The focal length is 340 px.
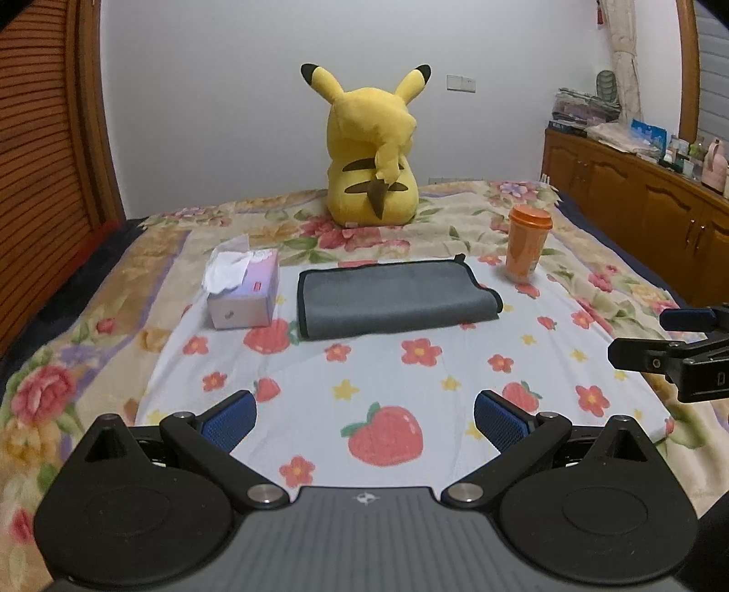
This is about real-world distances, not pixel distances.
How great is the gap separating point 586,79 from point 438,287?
2165mm

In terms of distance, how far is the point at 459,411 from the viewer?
363 millimetres

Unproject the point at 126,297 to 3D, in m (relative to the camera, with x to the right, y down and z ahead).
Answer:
(-0.483, -0.036, 0.552)

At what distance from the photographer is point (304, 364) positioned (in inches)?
16.78

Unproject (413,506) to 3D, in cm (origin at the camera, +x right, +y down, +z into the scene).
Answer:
(0.9, 3.6, 5.6)

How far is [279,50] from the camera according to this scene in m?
1.273

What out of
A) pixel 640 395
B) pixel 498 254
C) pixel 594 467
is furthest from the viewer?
pixel 498 254

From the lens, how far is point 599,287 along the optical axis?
24.82 inches

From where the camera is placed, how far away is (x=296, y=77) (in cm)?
138.2

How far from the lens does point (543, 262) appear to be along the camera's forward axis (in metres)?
0.699

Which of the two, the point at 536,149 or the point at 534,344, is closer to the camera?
the point at 534,344

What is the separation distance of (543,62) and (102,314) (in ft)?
7.739

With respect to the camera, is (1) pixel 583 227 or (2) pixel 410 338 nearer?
(2) pixel 410 338

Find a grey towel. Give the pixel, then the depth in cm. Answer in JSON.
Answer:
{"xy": [393, 298], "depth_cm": 52.4}

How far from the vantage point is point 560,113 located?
5.051ft

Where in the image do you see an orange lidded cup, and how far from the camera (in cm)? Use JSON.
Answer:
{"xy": [528, 243], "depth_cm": 54.4}

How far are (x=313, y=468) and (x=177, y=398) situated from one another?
199mm

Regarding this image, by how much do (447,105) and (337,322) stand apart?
5.510 feet

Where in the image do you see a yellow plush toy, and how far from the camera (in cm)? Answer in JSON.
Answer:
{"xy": [374, 150], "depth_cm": 74.6}

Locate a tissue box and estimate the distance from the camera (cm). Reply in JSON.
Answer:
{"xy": [243, 291], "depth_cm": 46.2}

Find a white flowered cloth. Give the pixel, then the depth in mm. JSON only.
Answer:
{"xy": [387, 387], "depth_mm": 396}

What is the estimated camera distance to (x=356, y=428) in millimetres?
347
